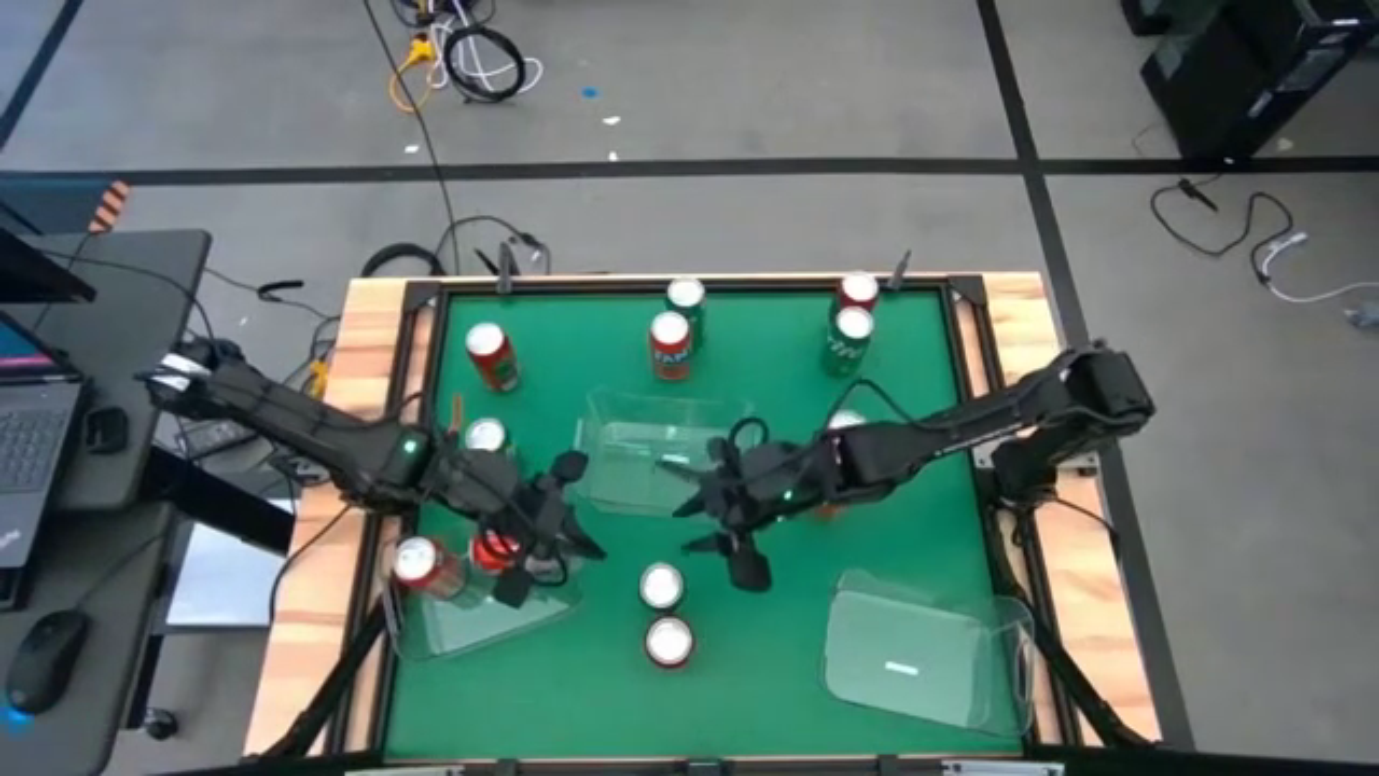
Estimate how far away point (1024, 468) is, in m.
0.883
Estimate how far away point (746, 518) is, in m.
0.725
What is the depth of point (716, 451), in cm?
82.1
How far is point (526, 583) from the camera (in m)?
0.743
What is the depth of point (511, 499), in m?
0.756
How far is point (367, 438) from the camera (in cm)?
71.3
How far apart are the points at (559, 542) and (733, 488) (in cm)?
20.6
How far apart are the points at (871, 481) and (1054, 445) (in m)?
0.255
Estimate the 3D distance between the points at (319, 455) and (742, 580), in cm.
54.0
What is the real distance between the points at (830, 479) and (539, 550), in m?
0.329
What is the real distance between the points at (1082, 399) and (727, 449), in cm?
38.2
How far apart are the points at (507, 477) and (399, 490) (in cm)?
11.8
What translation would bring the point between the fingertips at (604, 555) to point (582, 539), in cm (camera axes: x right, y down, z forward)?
-2.3, -2.2, -1.9
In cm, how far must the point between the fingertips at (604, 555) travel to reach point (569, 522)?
6.7
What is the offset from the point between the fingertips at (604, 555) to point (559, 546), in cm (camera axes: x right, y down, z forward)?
-4.5, -2.1, -4.5
